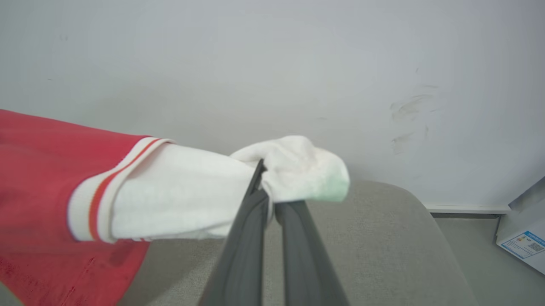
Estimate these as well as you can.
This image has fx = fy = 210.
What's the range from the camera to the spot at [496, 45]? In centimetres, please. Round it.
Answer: 37 cm
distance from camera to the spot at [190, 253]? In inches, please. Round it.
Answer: 13 in
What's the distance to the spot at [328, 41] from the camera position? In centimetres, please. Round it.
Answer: 39 cm
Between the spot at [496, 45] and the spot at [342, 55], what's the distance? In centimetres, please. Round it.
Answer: 29 cm
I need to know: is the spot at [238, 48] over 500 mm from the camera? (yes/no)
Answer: No
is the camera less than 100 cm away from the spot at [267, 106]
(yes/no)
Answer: Yes
